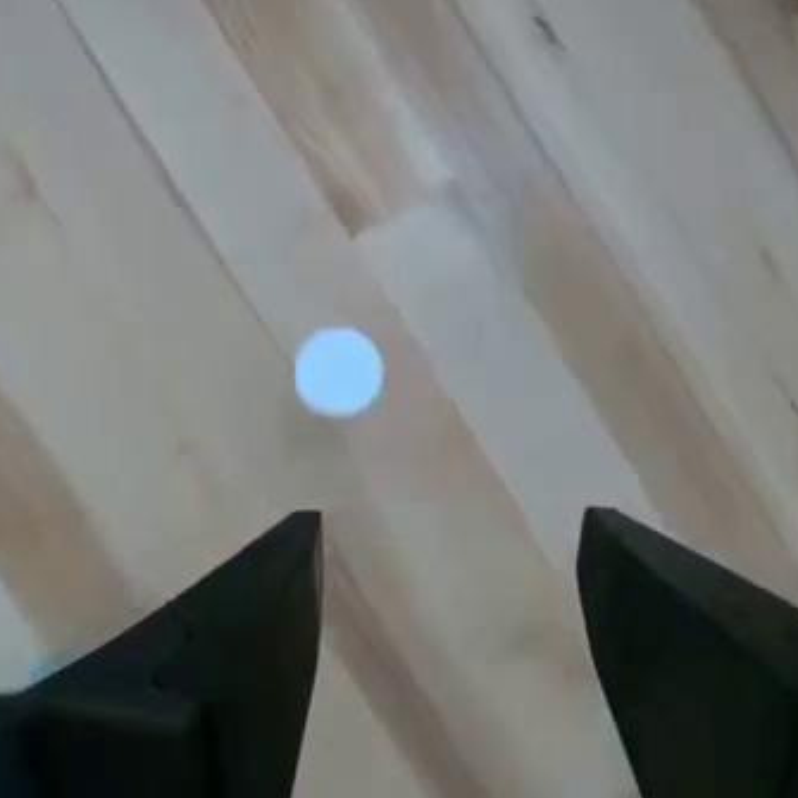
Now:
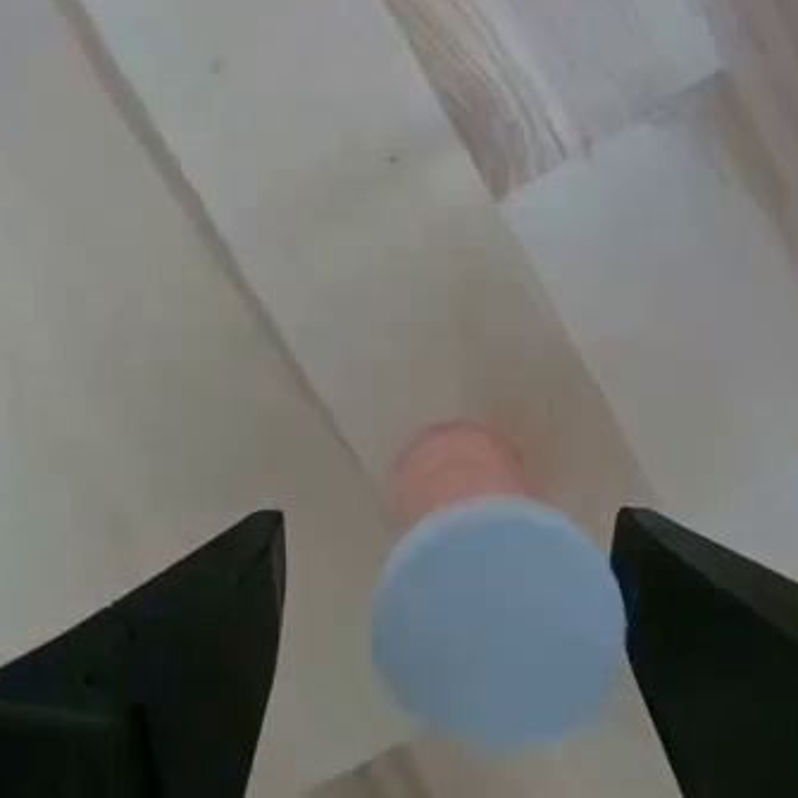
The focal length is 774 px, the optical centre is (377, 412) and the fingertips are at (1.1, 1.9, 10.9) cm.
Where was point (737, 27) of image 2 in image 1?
[457, 162]
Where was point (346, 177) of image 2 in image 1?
[281, 229]
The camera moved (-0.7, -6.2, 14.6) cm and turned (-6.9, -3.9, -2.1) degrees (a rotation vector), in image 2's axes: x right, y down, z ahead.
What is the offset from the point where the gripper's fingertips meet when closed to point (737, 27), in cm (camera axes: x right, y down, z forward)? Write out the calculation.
In image 1: (457, 162)
Lens distortion: small
With the camera's turn undone = (457, 162) rotated by (6.9, 3.9, 2.1) degrees = (527, 56)
Shift in x = 527 − 737 = -210 px
Pixels from centre = 527 − 377 = 150 px
Depth = (focal length × move right − pixels from centre × move ahead) ÷ shift = (774 × (-0.7) − 150 × 14.6) ÷ (-210) = (-541.8 − 2190) ÷ (-210) = -2731.8 ÷ (-210) = 13.0 cm
Right of the camera = (x − centre x) × depth ÷ focal length = (737 − 377) × 13.0 ÷ 774 = 6.0 cm
Down from the camera = (y − centre y) × depth ÷ focal length = (27 − 412) × 13.0 ÷ 774 = -6.5 cm
From the fingertips = (right, down, depth) − fingertips = (6.0, -6.5, 13.0) − (1.1, 1.9, 10.9) = (4.9, -8.4, 2.1) cm
Between the fingers? no
